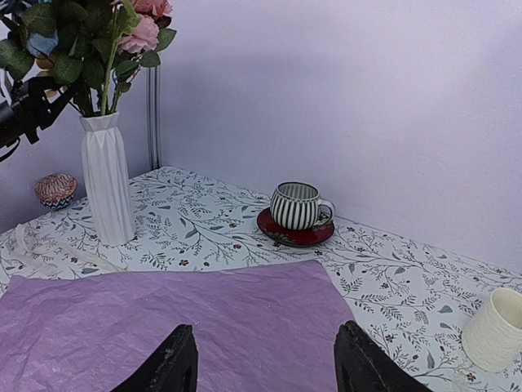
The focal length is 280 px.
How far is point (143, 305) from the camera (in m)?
0.347
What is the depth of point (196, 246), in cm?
49.7
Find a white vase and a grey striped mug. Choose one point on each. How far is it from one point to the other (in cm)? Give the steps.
White vase: at (106, 171), depth: about 40.9 cm
Grey striped mug: at (296, 203), depth: about 51.1 cm
Offset in the image plane: about 32.5 cm
Depth offset = 51.1 - 40.9 = 10.2 cm
Straight-line distance = sqrt(offset in the image plane^2 + depth offset^2) = sqrt(32.5^2 + 10.2^2) = 34.1 cm
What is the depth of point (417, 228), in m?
0.539
